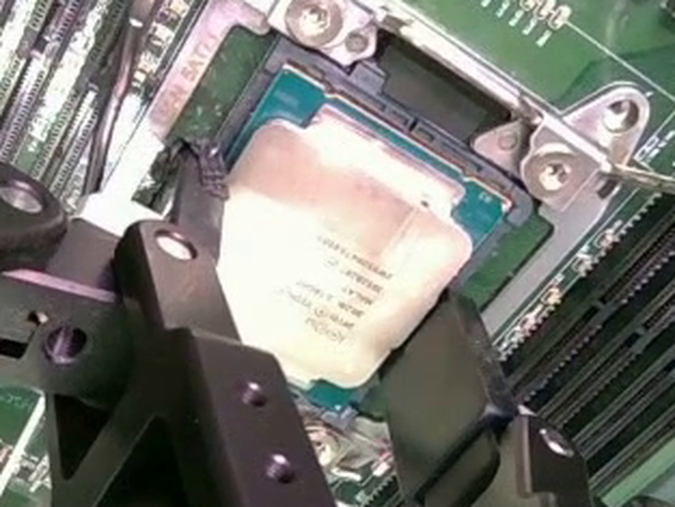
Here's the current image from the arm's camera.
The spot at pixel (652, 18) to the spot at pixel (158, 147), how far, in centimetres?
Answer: ~8.1cm
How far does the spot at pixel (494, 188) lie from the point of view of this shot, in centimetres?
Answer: ~14.9cm
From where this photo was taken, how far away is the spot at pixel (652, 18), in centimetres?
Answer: ~14.1cm
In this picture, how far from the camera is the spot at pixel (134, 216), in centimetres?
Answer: ~14.7cm
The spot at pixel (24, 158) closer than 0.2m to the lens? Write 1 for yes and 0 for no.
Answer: 1
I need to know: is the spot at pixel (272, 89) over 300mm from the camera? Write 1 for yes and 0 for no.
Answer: 0
